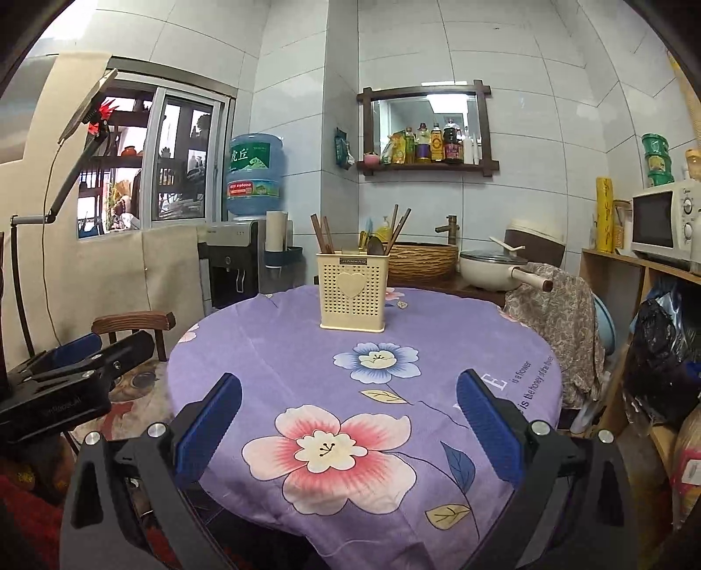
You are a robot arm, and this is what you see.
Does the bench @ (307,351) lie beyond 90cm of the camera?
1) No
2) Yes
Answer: 1)
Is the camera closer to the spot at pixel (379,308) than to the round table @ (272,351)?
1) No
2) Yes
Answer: 1)
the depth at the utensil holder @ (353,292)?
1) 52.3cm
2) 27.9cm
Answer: 1)
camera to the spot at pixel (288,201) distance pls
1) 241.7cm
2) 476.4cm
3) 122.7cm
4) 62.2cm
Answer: 3)
